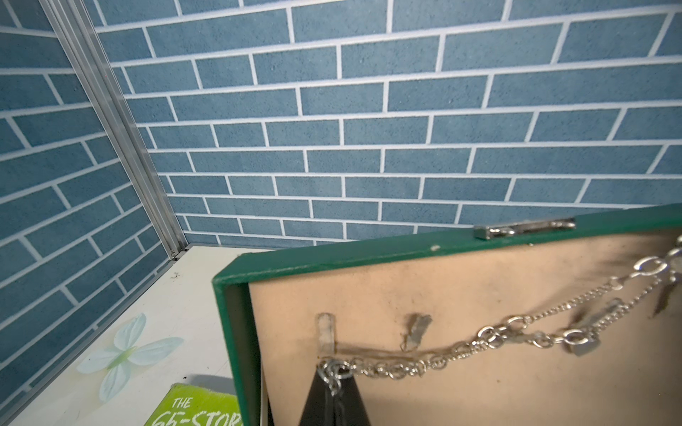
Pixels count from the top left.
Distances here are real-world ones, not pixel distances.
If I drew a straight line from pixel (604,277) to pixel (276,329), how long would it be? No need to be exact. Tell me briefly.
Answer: Best guess: 0.13 m.
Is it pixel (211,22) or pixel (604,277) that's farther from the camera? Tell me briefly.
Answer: Pixel (211,22) is farther.
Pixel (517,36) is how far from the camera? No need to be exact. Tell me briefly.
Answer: 0.27 m from the camera.
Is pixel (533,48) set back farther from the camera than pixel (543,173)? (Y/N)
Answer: N
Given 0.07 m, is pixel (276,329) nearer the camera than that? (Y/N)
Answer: N
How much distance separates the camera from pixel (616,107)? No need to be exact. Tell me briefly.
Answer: Looks like 0.29 m.
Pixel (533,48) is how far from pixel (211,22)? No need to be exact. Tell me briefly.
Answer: My estimate is 0.39 m.
